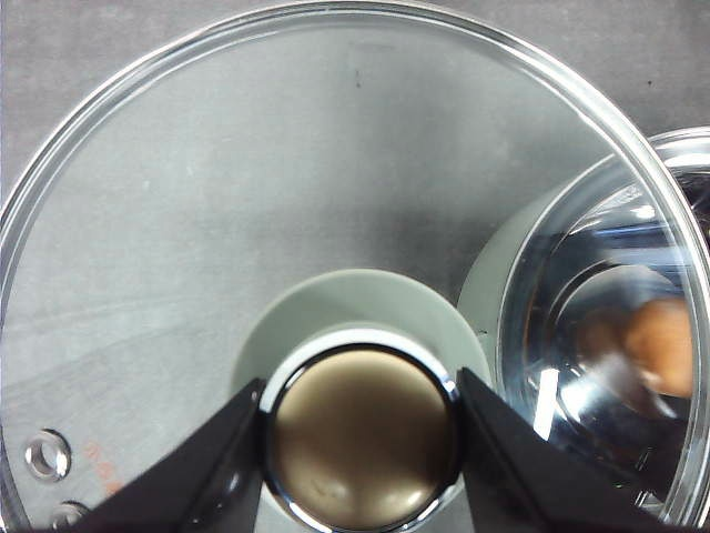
- the point at (292, 28) range from camera: 16.0 cm
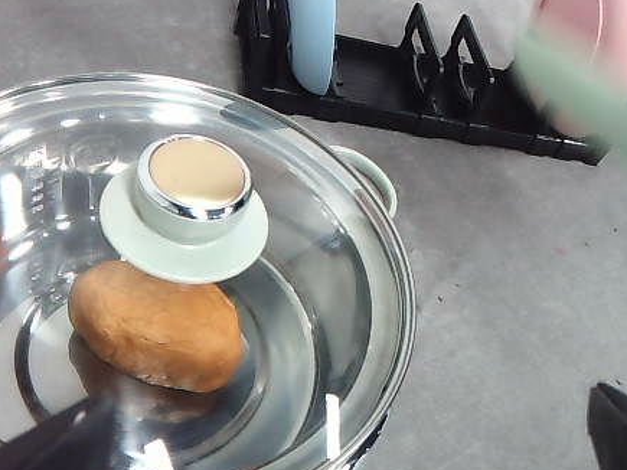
- the point at (500, 39) range from camera: 84.7 cm
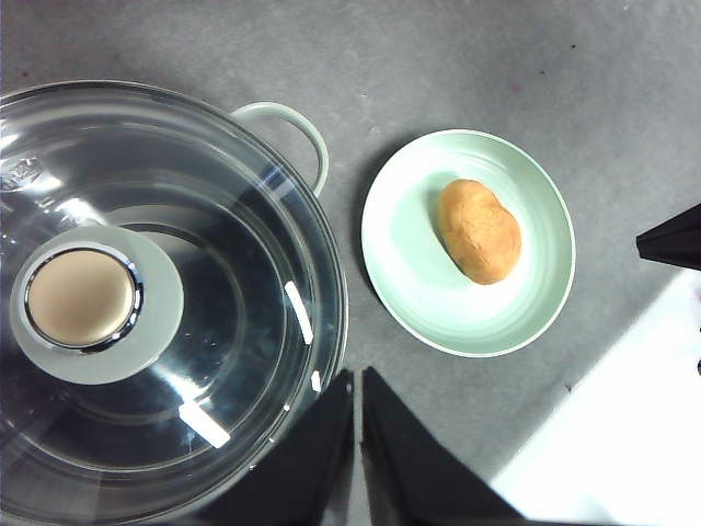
- the point at (590, 80) range from camera: 53.1 cm
